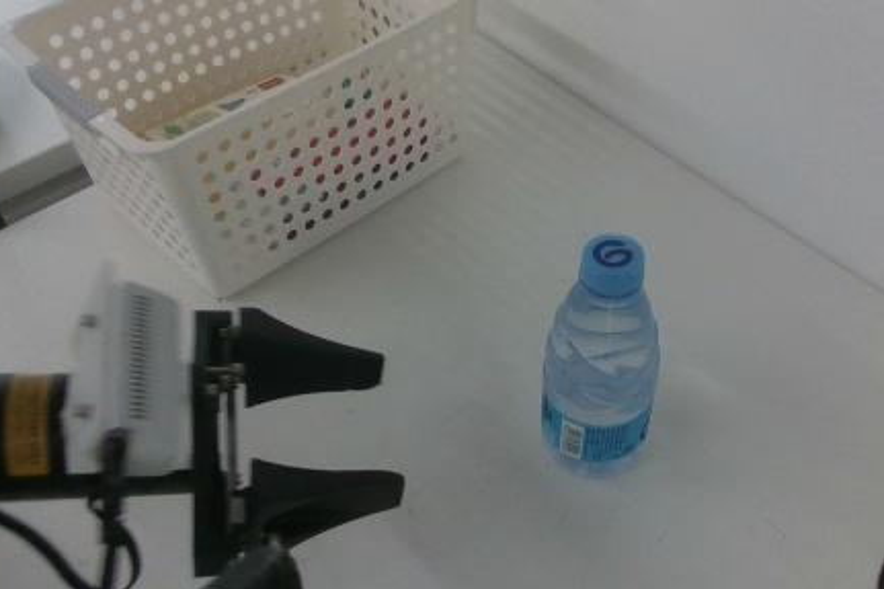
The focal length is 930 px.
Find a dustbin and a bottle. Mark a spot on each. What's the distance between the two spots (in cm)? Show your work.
Dustbin: pixel (296, 144), depth ≈ 59.6 cm
Bottle: pixel (601, 380), depth ≈ 49.1 cm
Gap across the image ≈ 24.1 cm
Depth gap = 59.6 − 49.1 = 10.5 cm
Straight-line distance = √(gap across the image² + depth gap²) = √(24.1² + 10.5²) = 26.3 cm
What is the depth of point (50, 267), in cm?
65.8
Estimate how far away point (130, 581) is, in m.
0.516
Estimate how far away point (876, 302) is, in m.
0.664
